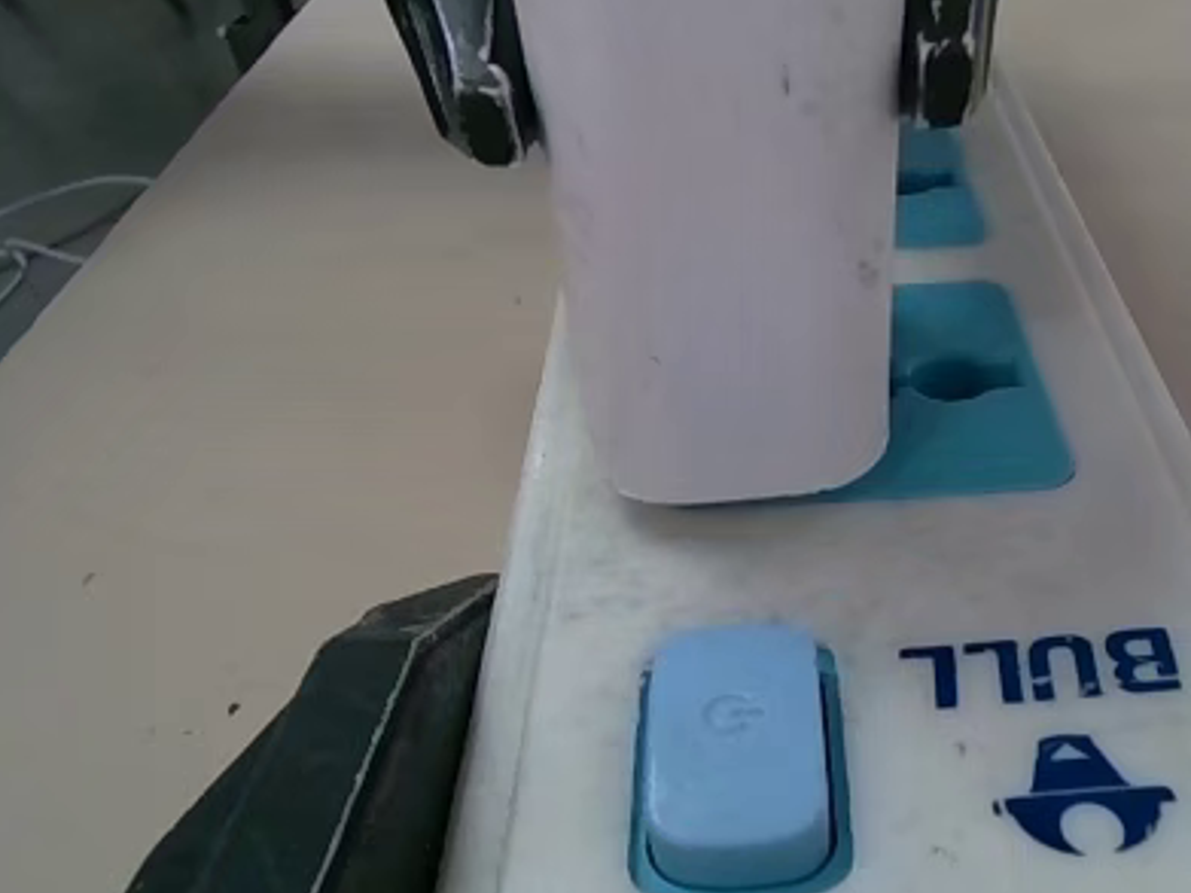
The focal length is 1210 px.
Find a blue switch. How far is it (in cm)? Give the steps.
Position in the image: (732, 729)
Edges: (641, 757), (826, 757)
Size in the image = 826 − 641 = 185 px
True size ≈ 1.1 cm
Depth = focal length × true size / size in the image = 1210 × 1.1 / 185 = 7.2 cm
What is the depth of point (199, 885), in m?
0.060
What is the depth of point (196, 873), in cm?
6.1
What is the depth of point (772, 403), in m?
0.086
